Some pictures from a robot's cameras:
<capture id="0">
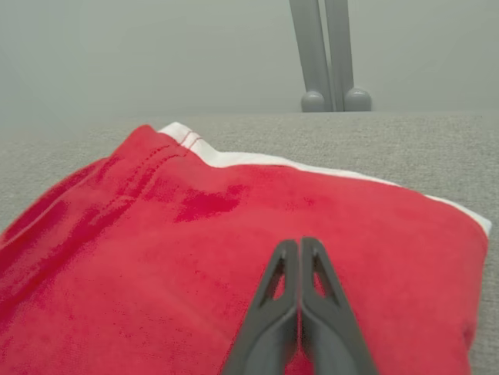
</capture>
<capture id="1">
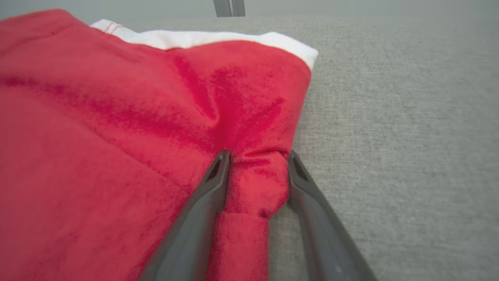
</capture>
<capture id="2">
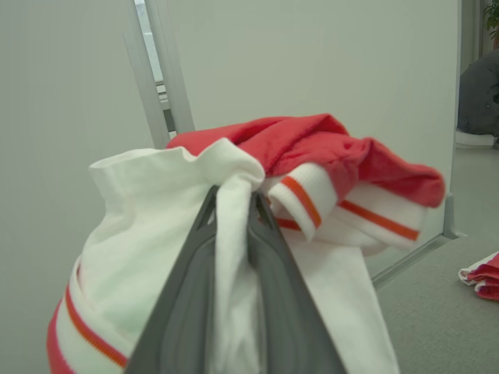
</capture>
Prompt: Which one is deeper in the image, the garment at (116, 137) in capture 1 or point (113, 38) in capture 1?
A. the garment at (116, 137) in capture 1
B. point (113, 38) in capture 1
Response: B

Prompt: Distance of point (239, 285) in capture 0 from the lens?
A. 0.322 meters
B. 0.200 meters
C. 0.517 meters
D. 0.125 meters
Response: D

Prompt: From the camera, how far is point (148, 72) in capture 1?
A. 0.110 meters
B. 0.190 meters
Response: A

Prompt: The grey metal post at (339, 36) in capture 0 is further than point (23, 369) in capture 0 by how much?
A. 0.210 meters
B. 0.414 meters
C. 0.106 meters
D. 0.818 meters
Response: B

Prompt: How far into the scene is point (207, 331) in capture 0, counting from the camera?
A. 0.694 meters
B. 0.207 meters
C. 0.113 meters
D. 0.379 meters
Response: C

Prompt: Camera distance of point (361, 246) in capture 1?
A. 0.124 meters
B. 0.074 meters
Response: B

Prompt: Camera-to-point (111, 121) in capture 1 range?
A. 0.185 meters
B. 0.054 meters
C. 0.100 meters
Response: C

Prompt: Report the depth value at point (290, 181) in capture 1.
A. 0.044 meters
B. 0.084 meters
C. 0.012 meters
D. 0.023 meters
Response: B

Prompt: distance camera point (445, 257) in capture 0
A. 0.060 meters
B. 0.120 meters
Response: B

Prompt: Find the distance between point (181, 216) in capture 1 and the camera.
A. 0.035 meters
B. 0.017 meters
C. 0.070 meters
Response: C

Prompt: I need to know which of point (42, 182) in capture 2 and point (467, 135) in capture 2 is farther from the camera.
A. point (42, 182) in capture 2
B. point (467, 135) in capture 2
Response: B

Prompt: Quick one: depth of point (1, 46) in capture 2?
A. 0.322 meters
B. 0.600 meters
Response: A

